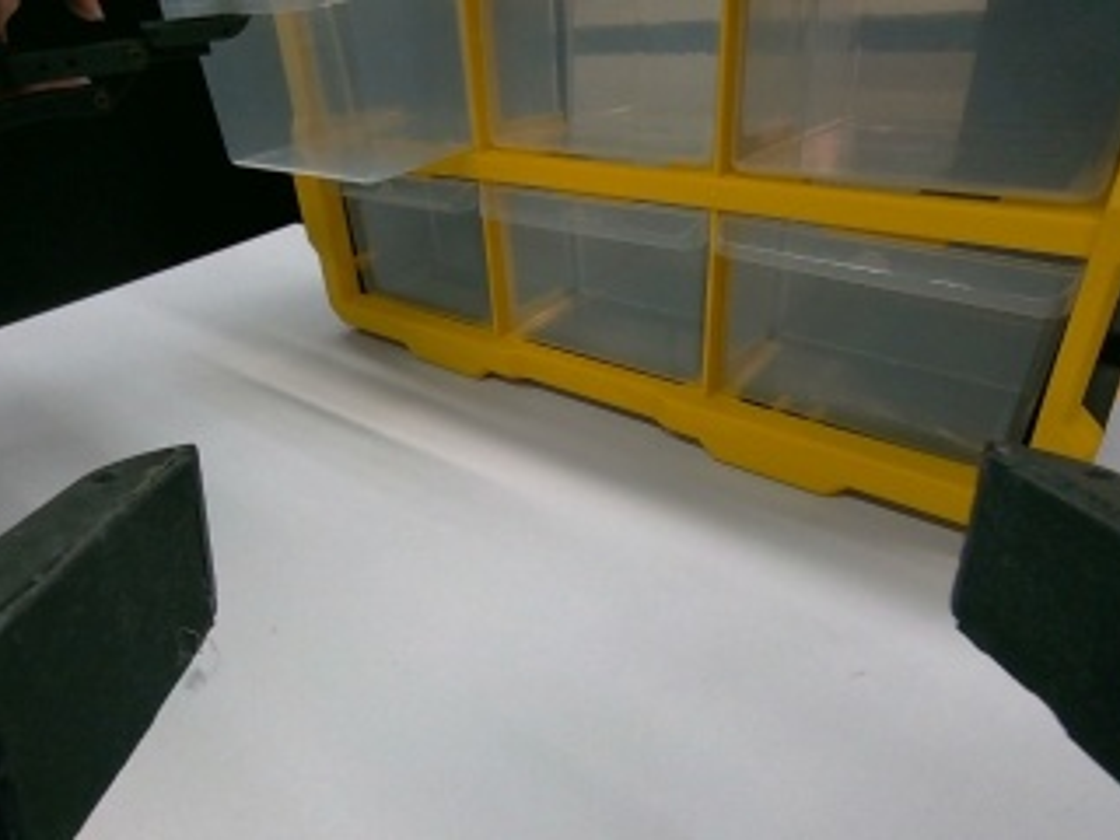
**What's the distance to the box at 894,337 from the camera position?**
About 0.274 m.

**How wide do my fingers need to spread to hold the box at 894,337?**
About 0.110 m.

